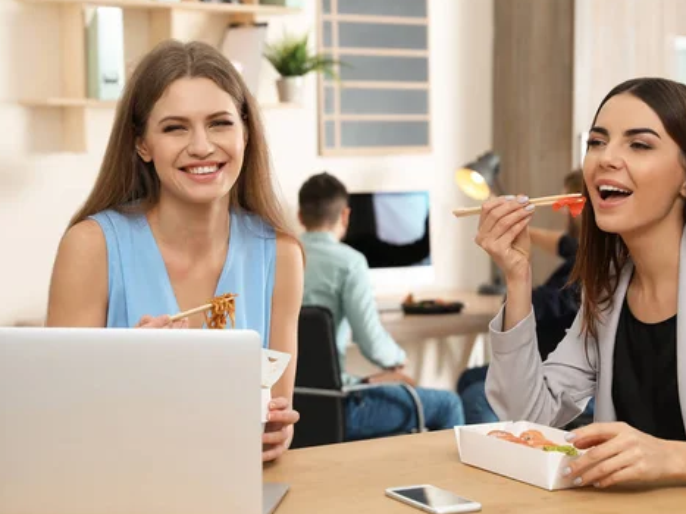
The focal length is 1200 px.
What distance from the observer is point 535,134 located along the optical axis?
4.82m

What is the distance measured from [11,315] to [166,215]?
1919 mm

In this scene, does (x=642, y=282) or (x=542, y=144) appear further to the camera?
(x=542, y=144)

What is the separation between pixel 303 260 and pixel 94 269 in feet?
1.32

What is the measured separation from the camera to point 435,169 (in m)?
4.97

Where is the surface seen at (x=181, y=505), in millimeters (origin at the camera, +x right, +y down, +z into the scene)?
(-200, 308, 1489)

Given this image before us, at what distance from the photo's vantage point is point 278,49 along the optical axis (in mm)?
4381

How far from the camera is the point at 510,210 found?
6.55 feet

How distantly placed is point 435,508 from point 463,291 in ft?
11.3

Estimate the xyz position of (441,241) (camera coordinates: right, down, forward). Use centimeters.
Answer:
(41, -6, 499)

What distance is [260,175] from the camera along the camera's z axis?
7.53ft

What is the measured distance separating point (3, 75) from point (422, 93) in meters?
1.74

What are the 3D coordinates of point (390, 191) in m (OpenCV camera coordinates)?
(0.18, -0.25, 4.68)

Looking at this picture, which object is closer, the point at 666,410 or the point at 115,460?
the point at 115,460

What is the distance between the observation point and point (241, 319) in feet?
7.24

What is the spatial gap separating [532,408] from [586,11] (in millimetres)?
2903

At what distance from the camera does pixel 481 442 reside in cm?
178

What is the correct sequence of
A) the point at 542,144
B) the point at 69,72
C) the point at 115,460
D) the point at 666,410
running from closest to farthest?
the point at 115,460 < the point at 666,410 < the point at 69,72 < the point at 542,144

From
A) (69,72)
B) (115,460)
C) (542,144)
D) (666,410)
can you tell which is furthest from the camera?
(542,144)

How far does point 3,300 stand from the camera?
3948 mm

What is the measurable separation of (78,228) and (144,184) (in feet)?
0.60

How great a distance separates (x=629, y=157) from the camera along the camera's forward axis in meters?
1.96

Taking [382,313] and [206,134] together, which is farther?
[382,313]
